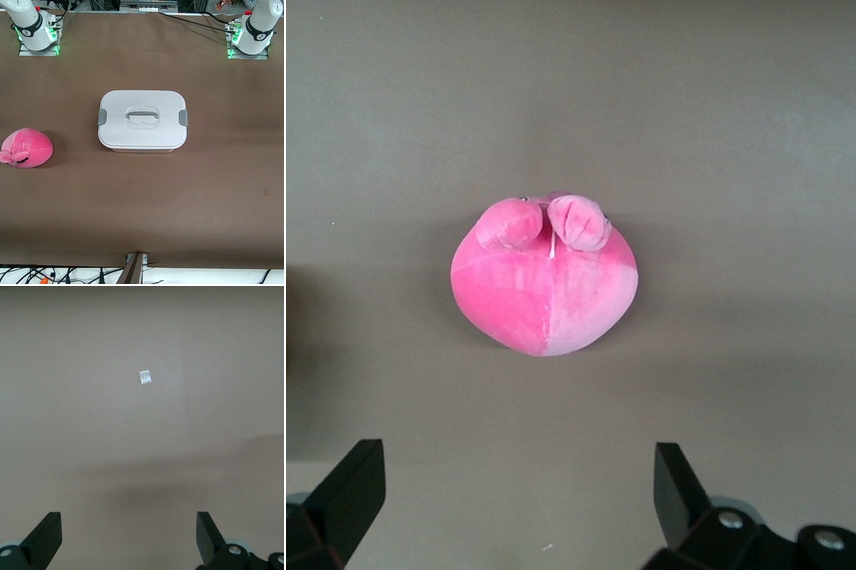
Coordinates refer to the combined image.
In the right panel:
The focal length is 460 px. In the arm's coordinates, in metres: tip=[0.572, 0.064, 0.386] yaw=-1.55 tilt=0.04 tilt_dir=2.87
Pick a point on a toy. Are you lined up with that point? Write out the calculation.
Toy: pixel (544, 281)
Where the gripper would land: (542, 310)
Gap right in the picture ≈ 0.001 m
Gap up in the picture ≈ 0.026 m
Picture right, in the arm's axes = (cos(yaw), sin(yaw)) = (cos(-1.55), sin(-1.55)) = (0.021, -1.000)
Picture up, in the arm's axes = (-sin(yaw), cos(yaw)) = (1.000, 0.021)
Move = gap right · picture right + gap up · picture up = 0.001 · (0.021, -1.000) + 0.026 · (1.000, 0.021) = (0.026, 0.000) m
Goal = tip + move = (0.572, 0.064) + (0.026, 0.000) = (0.598, 0.064) m
Distance to move = √(0.026² + 0.000²) = 0.026 m
Lined up (within 0.02 m)? 0.026 ≥ 0.02, so no
